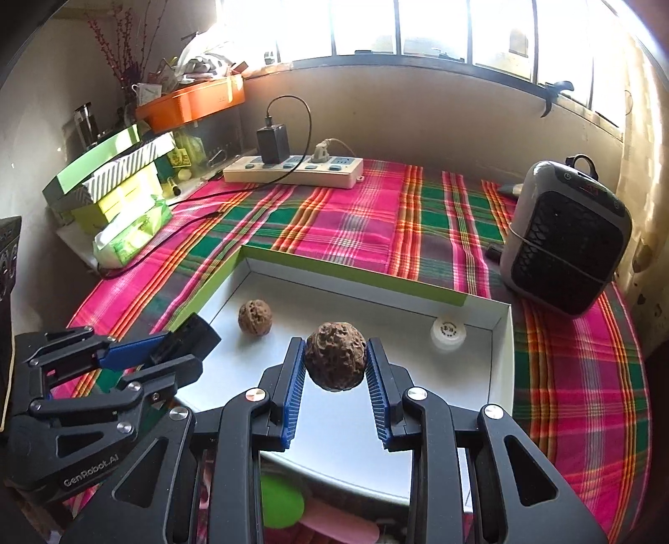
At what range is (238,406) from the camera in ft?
0.23

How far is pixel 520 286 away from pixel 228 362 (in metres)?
0.27

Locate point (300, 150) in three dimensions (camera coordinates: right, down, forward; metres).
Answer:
(-0.078, -0.311, 0.558)

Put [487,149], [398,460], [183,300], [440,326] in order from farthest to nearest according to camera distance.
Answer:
[487,149] > [183,300] > [440,326] > [398,460]

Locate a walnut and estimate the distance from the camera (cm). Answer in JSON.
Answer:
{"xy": [335, 356], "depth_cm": 10.3}

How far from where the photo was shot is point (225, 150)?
53.4cm

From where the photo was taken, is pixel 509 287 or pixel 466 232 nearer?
pixel 509 287

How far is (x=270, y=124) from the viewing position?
380 millimetres

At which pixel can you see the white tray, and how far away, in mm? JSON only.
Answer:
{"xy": [504, 368], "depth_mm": 140}

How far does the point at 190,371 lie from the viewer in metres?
0.13

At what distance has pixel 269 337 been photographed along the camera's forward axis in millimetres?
202

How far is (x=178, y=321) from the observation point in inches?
6.91

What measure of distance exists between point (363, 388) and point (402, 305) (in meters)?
0.07

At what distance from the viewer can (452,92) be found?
35.4cm

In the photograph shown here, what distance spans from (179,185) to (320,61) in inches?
16.40

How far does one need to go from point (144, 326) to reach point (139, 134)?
0.48 meters

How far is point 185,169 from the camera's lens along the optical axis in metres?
0.49

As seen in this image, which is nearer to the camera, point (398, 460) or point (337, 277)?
point (398, 460)

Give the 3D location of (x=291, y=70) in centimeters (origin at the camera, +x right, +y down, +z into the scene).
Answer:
(-9.3, -47.4, 43.2)
